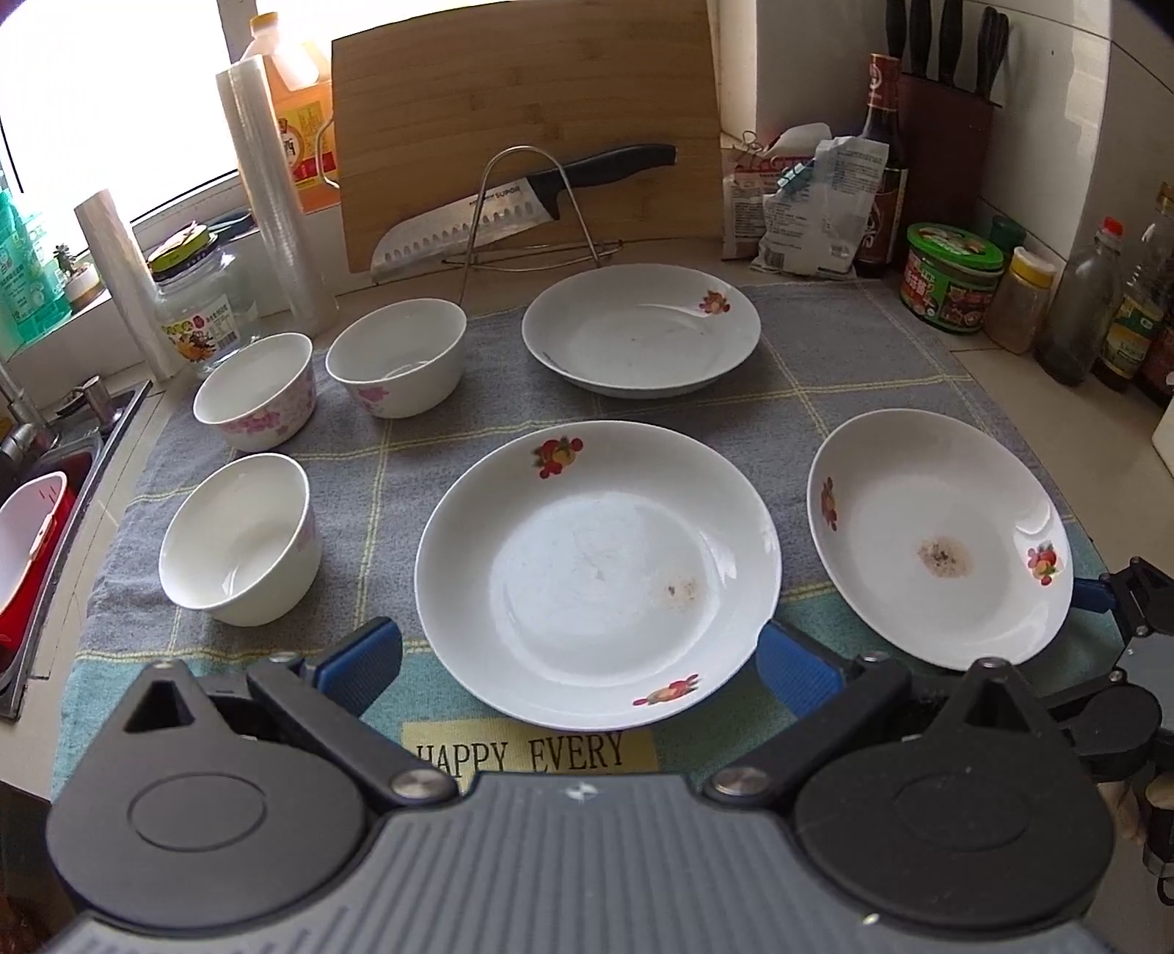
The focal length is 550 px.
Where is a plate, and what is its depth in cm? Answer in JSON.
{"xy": [601, 568], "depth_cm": 28.9}
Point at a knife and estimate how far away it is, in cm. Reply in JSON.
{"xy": [515, 207], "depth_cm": 42.9}
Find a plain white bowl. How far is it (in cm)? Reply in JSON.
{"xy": [242, 544], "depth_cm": 30.3}
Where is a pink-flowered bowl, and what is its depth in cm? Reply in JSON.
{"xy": [238, 392], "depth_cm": 39.3}
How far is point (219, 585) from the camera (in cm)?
28.3
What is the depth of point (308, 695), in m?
0.078
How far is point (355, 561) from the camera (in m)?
0.309
